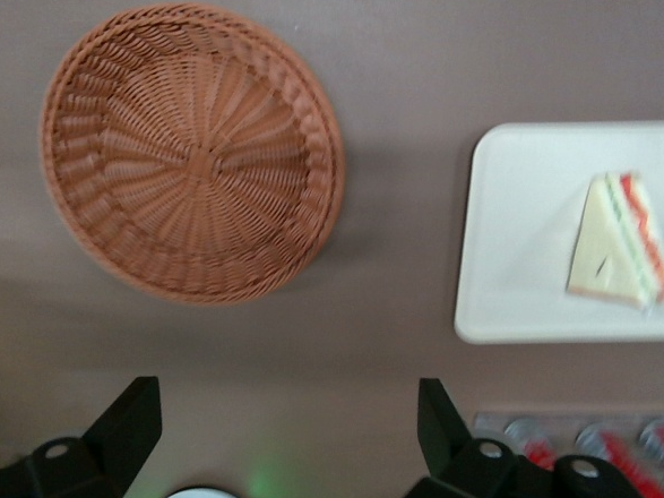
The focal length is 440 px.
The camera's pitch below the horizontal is 67 degrees.
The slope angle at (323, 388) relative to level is 0 degrees.
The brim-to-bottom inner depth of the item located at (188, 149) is 47 mm.
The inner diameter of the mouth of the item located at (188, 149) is 273 mm.
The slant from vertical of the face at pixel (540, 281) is 90 degrees.
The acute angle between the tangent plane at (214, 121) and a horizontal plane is 3 degrees.
